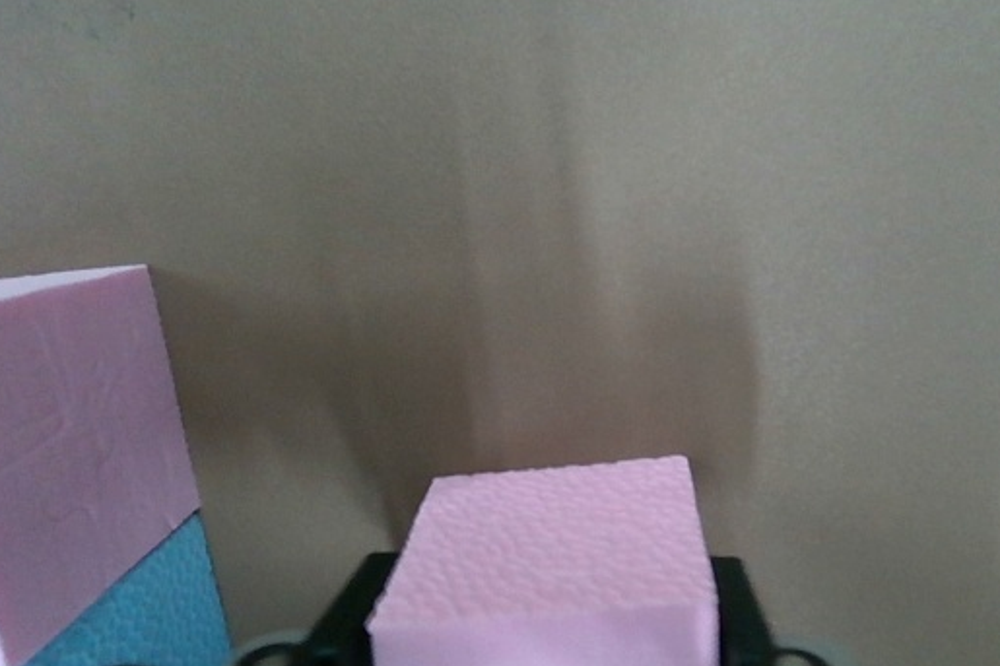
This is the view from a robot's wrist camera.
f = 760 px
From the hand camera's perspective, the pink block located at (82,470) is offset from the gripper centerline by 3.7 centimetres up.
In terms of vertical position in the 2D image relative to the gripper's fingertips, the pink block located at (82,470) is further up.
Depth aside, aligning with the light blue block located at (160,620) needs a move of 8.6 centimetres to the left and 0.1 centimetres down.
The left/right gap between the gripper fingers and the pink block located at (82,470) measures 9.0 centimetres to the left.
